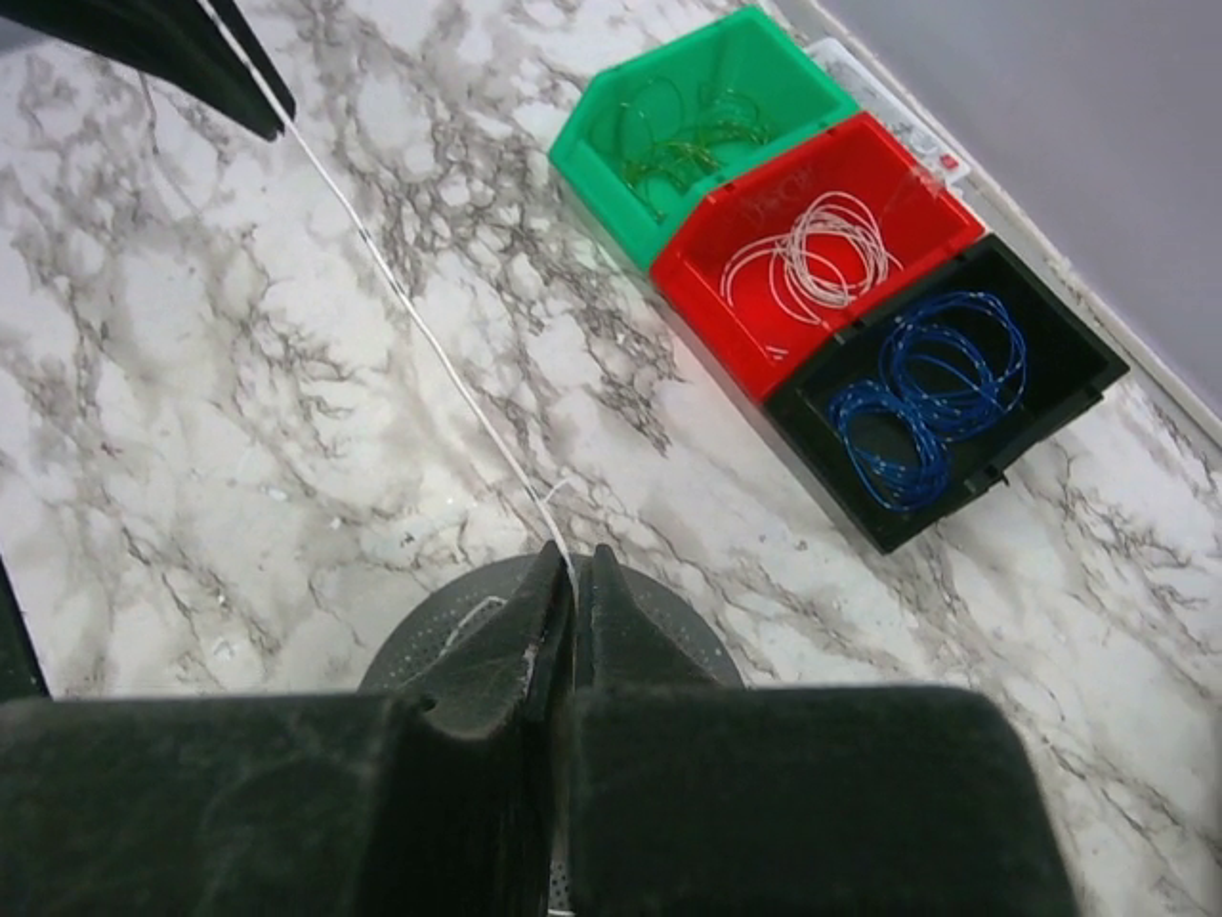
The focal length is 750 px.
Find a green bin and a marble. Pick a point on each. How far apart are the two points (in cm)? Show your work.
Green bin: pixel (680, 119), depth: about 57.4 cm
Marble: pixel (249, 469), depth: about 46.9 cm
Gap across the image: about 38.9 cm
Depth gap = 57.4 - 46.9 = 10.5 cm
Distance = sqrt(gap across the image^2 + depth gap^2) = sqrt(38.9^2 + 10.5^2) = 40.3 cm
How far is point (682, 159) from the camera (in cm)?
57.5
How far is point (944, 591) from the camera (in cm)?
46.7
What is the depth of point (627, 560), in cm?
46.2
